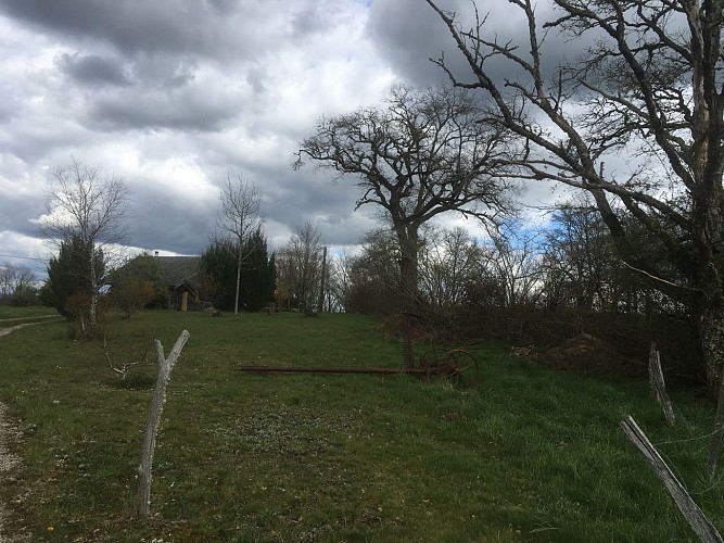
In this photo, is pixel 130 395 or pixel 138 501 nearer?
pixel 138 501

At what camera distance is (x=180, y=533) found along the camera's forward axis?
423 cm

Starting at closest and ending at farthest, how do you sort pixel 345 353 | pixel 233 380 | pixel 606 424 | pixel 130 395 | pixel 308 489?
pixel 308 489 → pixel 606 424 → pixel 130 395 → pixel 233 380 → pixel 345 353

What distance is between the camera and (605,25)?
10812 mm

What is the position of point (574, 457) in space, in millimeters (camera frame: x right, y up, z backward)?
(2444, -2138, -5953)

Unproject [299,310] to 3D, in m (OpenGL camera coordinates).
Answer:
(-5.58, -3.42, -45.94)

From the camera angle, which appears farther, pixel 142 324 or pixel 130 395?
pixel 142 324

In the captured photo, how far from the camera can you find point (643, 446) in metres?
2.80

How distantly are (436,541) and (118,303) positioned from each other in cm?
2434

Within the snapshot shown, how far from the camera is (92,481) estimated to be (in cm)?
522

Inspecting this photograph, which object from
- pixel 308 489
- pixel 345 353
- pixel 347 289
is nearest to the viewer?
pixel 308 489

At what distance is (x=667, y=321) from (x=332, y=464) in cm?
870

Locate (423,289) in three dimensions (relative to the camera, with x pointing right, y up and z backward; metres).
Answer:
(2.43, -0.70, -20.33)

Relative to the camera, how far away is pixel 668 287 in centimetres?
1029

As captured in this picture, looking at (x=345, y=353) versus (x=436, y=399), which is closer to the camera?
(x=436, y=399)

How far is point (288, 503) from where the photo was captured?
486 centimetres

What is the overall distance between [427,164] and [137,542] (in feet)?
82.4

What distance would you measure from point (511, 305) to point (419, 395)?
8915mm

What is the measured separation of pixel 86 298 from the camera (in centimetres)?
1977

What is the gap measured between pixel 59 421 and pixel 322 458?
385 centimetres

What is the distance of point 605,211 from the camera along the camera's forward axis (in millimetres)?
11766

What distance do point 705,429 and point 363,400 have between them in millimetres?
5219

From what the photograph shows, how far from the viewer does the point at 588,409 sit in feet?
27.6
